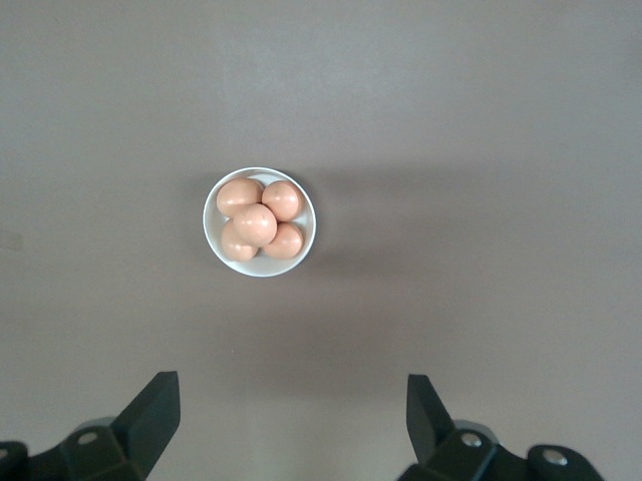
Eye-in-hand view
What's the camera depth reading for point (x=256, y=427) in cm? -> 53.8 centimetres.
Depth to point (x=504, y=291), please. Answer in cm. -> 47.3 centimetres.
How far does the camera sit from point (x=206, y=87) in cm? -> 41.5 centimetres.
Any idea how far point (x=206, y=87) is from point (x=256, y=427) in cm? -> 44.3 centimetres.
Quick one: depth of point (x=80, y=155) in cm? -> 43.9 centimetres.
How far away does point (x=273, y=218) sit from the point where this was shot in cm? -> 39.0 centimetres.
